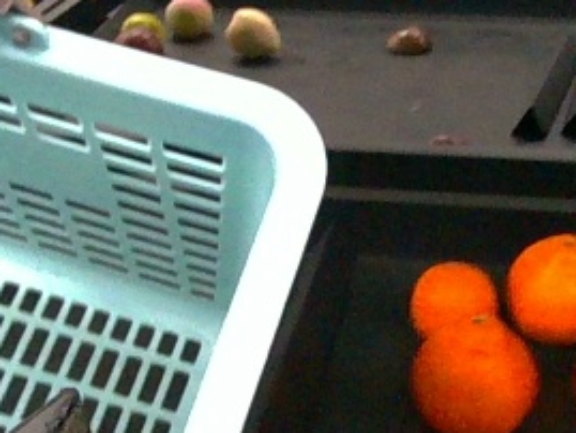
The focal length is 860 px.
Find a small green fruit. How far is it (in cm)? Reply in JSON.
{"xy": [253, 37], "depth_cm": 121.4}
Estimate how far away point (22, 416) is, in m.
0.444
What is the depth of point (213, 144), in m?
0.333
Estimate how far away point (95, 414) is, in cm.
44.6
